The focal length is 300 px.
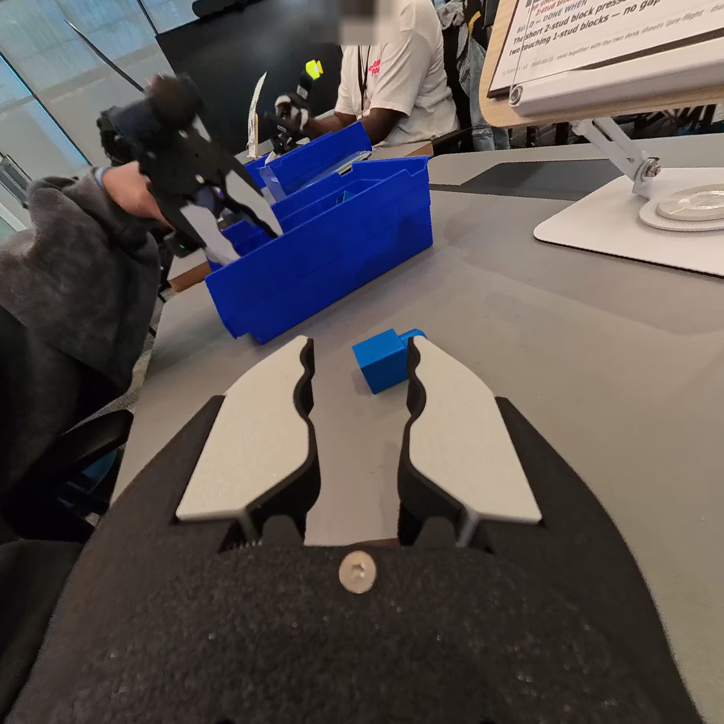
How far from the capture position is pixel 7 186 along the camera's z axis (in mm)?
1372

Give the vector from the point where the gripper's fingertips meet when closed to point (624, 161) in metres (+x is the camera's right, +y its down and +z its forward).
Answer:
(0.255, -0.185, 0.151)

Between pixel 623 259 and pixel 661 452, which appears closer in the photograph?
pixel 661 452

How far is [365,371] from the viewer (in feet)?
0.764

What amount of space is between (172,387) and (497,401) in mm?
399

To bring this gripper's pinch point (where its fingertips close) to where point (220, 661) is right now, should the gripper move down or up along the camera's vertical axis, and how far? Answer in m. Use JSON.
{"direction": "down", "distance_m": 0.049}

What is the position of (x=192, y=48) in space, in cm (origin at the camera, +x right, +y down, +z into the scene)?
(-154.4, -285.1, 276.2)

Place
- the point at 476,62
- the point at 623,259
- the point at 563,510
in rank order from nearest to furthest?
the point at 563,510
the point at 623,259
the point at 476,62

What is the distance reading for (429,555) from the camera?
0.168 ft

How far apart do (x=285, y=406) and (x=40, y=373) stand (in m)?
0.421

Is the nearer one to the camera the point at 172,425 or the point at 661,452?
the point at 661,452

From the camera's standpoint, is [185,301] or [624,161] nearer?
[624,161]

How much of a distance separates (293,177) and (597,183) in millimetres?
703

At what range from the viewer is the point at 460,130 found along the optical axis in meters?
1.105

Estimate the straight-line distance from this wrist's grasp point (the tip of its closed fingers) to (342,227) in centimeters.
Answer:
24.2

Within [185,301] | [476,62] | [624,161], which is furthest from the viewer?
[476,62]

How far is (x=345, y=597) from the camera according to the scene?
0.153 feet

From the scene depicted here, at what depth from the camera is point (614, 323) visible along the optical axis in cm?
21.6

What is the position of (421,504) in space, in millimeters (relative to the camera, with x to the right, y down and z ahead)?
(14, 34, 72)

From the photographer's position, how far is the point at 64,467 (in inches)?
13.72

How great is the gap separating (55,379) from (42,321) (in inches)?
2.93

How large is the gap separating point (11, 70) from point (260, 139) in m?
2.681

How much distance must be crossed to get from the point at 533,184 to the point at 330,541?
1.699ft

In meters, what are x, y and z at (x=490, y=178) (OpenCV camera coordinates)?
(0.221, -0.317, 0.524)

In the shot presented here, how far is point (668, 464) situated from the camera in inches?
5.78

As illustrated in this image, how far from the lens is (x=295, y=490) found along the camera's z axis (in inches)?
2.71

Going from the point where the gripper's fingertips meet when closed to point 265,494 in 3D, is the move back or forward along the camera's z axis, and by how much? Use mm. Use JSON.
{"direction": "back", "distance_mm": 79}
